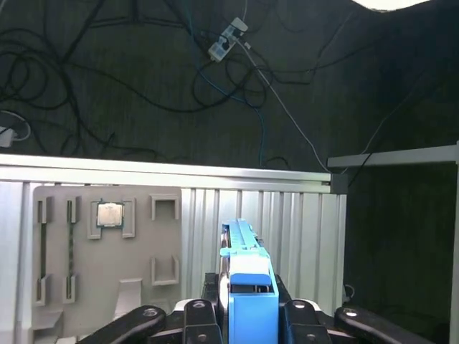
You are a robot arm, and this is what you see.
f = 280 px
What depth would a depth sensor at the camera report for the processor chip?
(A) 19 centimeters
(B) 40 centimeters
(B)
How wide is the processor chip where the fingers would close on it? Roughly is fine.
3 centimeters
